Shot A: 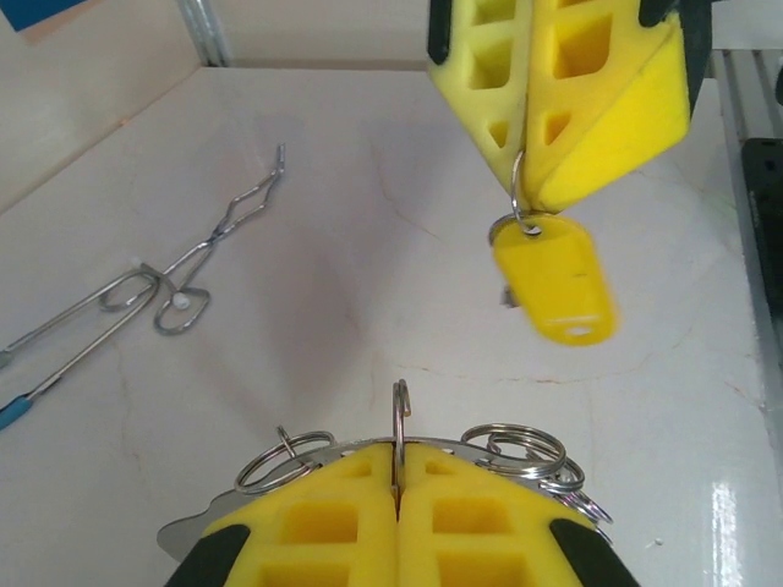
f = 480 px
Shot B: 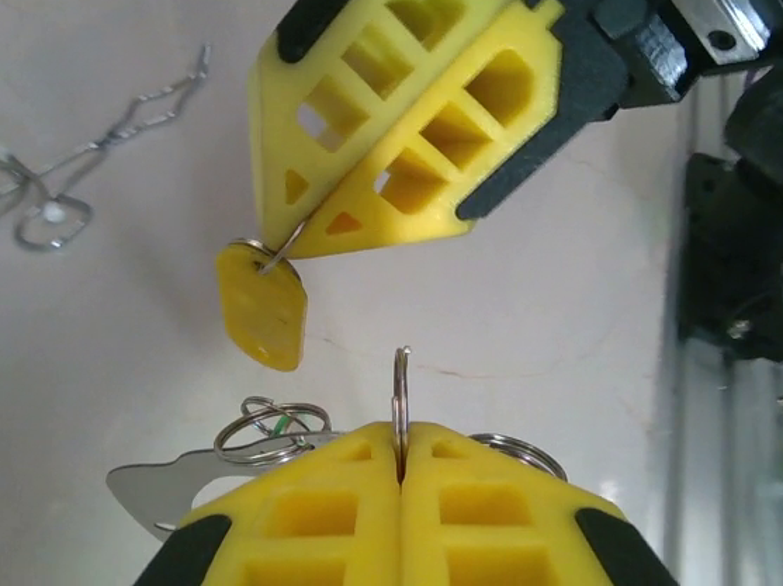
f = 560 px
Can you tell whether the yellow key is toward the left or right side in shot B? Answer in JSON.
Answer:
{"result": "left"}
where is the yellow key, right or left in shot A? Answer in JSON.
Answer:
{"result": "right"}
